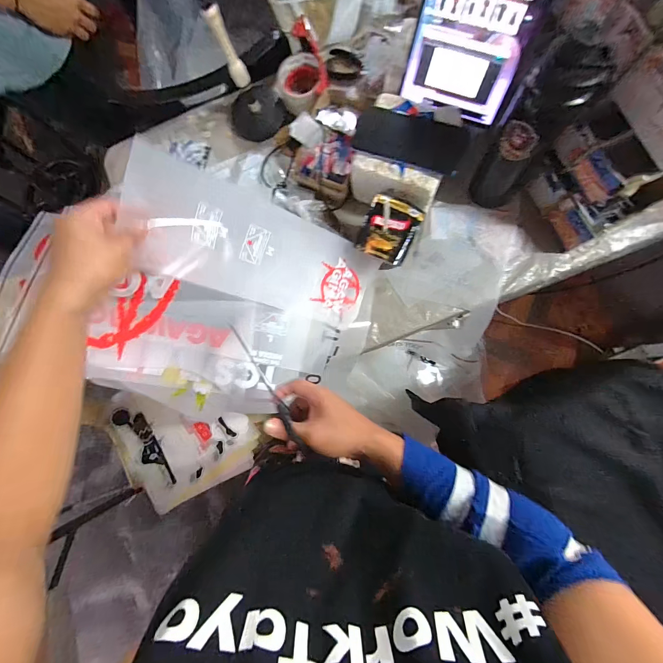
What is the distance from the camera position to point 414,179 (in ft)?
1.64

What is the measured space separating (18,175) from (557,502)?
2.14 metres

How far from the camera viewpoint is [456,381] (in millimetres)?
867

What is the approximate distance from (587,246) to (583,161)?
0.578 ft

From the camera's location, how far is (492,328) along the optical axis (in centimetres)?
123.7

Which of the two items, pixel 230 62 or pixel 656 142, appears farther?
pixel 230 62

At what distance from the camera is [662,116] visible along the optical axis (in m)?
0.39

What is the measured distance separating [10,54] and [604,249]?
119.0 centimetres

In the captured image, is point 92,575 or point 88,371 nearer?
point 88,371

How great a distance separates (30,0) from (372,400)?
1.05m

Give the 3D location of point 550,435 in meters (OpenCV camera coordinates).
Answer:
(0.294, 0.139, 0.440)

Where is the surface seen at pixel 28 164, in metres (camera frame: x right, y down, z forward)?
(-1.413, -0.782, 1.526)

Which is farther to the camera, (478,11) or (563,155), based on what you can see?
(563,155)

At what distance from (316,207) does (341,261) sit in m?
0.13

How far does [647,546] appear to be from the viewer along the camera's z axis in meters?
0.40

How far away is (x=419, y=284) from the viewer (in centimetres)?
59.7

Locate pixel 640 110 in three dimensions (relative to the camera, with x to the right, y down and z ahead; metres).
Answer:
(0.379, -0.272, 0.401)

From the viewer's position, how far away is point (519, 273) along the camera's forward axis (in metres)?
0.58

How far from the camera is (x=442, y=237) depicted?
599mm

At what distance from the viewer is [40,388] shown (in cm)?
28.9

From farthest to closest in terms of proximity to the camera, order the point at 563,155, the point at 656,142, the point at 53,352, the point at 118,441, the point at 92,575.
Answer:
the point at 92,575 > the point at 118,441 > the point at 563,155 > the point at 656,142 > the point at 53,352

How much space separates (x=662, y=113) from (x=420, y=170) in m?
0.28

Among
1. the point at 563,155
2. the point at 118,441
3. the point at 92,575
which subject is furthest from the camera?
the point at 92,575
